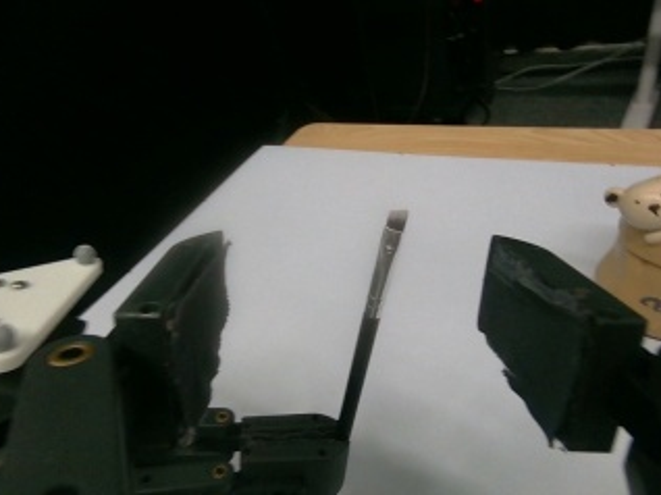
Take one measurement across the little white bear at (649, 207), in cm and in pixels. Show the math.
Real span ≈ 3.1 cm
Edges: (646, 180), (654, 242)
Apparent span = √((654 − 646)² + (242 − 180)²) = 63 px
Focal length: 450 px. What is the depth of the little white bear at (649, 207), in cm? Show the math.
Depth = focal length × real span ÷ apparent span = 450 × 3.1 ÷ 63 = 22.1 cm
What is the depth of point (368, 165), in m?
0.497
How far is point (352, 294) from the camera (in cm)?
35.9
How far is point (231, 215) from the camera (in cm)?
49.5
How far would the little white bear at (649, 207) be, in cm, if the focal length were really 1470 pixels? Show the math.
Depth = focal length × real span ÷ apparent span = 1470 × 3.1 ÷ 63 = 72.3 cm
